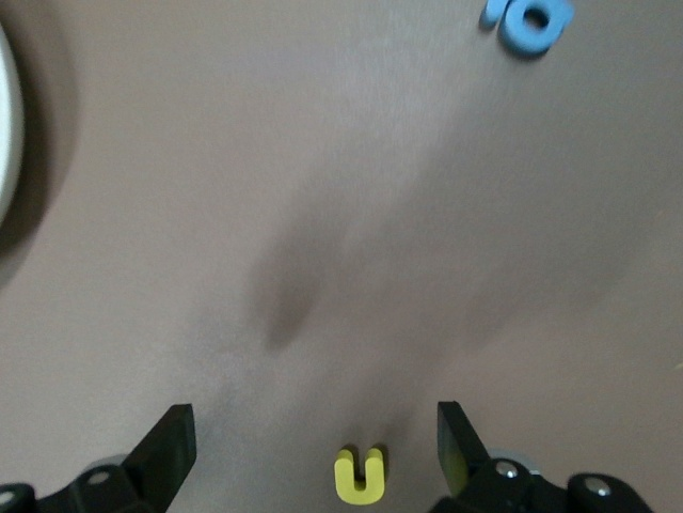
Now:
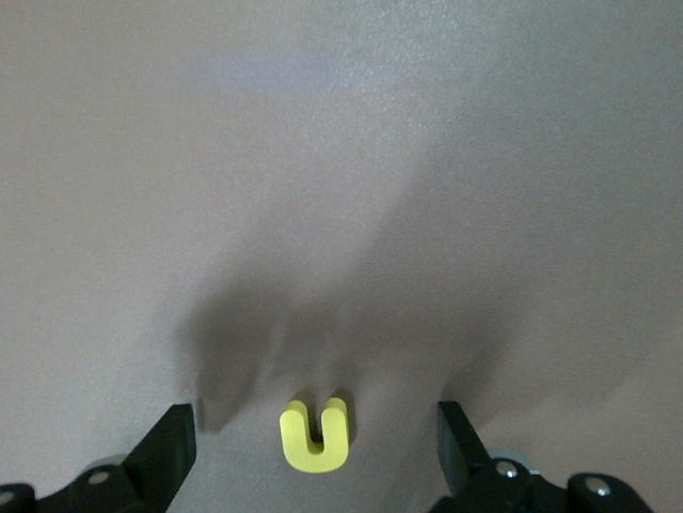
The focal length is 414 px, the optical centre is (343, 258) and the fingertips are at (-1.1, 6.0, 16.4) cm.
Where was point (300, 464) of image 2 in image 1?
[348, 498]
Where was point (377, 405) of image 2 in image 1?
[406, 455]
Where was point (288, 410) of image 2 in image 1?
[340, 458]
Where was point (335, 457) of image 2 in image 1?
[375, 493]
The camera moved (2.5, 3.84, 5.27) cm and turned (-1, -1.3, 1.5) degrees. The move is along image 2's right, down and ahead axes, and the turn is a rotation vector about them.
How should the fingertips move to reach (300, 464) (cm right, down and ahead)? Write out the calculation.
Match in image 1: (348, 498)
Lens distortion: small
Corrected for the turn = (348, 498) rotated by (1, 1.3, -1.5) degrees = (363, 488)
Parallax in x = 363 - 300 = 63 px
Pixels from centre = 363 - 343 = 20 px
Depth = (focal length · move right - pixels from centre · move ahead) / parallax = (414 · 2.5 - 20 · 5.27) / 63 = (1035 - 105.4) / 63 = 929.6 / 63 = 14.8 cm
Right of the camera = (x - centre x) · depth / focal length = (300 - 343) · 14.8 / 414 = -1.5 cm
Down from the camera = (y - centre y) · depth / focal length = (464 - 258) · 14.8 / 414 = 7.4 cm
From the fingertips = (right, down, depth) - fingertips = (-1.5, 7.4, 14.8) - (-1.1, 6.0, 16.4) = (-0.4, 1.4, -1.6) cm
Would the fingertips close on that exact spot? maybe
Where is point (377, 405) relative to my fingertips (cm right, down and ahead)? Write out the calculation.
Match in image 1: (406, 455)
Lens distortion: small
Corrected for the turn = (406, 455) rotated by (1, 1.3, -1.5) degrees = (420, 445)
Parallax in x = 420 - 377 = 43 px
Pixels from centre = 420 - 343 = 77 px
Depth = (focal length · move right - pixels from centre · move ahead) / parallax = (414 · 2.5 - 77 · 5.27) / 43 = (1035 - 405.79) / 43 = 629.21 / 43 = 14.6 cm
Right of the camera = (x - centre x) · depth / focal length = (377 - 343) · 14.6 / 414 = 1.2 cm
Down from the camera = (y - centre y) · depth / focal length = (405 - 258) · 14.6 / 414 = 5.2 cm
From the fingertips = (right, down, depth) - fingertips = (1.2, 5.2, 14.6) - (-1.1, 6.0, 16.4) = (2.3, -0.8, -1.8) cm
Would the fingertips close on that exact spot? maybe
